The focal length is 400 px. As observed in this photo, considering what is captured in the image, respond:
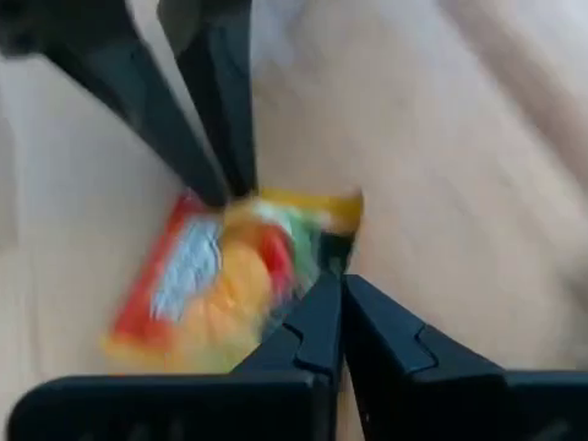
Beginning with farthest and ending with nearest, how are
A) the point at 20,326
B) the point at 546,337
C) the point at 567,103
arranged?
the point at 20,326 > the point at 567,103 > the point at 546,337

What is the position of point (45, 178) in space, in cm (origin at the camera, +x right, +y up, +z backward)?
(-10.2, 1.7, -16.7)

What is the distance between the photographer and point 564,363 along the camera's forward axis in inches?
3.86

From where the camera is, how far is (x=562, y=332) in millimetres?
100

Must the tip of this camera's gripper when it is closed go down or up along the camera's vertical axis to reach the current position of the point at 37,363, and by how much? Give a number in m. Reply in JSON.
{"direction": "down", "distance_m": 0.029}

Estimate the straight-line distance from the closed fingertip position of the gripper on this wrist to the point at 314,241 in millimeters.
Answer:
23

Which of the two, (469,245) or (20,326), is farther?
(20,326)

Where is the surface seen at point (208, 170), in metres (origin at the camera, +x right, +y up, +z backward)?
(-0.027, 0.016, -0.127)

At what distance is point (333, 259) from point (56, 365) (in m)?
0.098

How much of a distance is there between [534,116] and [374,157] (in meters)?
0.052

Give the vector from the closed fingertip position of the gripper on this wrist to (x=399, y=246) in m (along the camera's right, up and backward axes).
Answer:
(0.017, 0.011, -0.011)

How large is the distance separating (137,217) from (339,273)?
7.8cm

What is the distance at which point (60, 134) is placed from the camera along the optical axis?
17.4 cm

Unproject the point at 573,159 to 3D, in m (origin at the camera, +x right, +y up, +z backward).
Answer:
(0.084, 0.018, -0.116)

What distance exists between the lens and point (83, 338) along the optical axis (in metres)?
0.135

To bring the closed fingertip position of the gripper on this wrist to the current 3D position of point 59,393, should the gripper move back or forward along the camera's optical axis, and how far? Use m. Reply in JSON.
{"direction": "back", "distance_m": 0.074}

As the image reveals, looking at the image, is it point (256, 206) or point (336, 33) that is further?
point (336, 33)

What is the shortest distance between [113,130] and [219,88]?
0.071 m

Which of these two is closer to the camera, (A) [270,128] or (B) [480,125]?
(B) [480,125]

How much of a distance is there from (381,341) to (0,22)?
0.108 m

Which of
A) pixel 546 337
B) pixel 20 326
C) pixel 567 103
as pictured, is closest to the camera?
pixel 546 337

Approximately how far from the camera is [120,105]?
0.370 feet

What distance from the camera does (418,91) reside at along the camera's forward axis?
0.138 metres

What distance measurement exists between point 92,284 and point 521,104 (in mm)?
158

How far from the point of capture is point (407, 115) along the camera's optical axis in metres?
0.136

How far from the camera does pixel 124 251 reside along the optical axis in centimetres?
14.4

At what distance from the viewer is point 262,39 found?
16.7 centimetres
